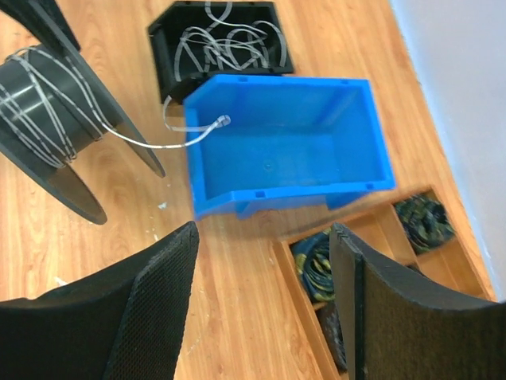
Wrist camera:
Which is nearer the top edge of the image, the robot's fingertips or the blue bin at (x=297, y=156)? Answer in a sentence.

The blue bin at (x=297, y=156) is nearer the top of the image than the robot's fingertips.

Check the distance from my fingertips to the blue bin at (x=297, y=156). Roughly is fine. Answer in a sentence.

Measured from the fingertips, the blue bin at (x=297, y=156) is 15 inches away.

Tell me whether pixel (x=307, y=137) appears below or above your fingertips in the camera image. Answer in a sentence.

Pixel (x=307, y=137) appears above the fingertips in the camera image.

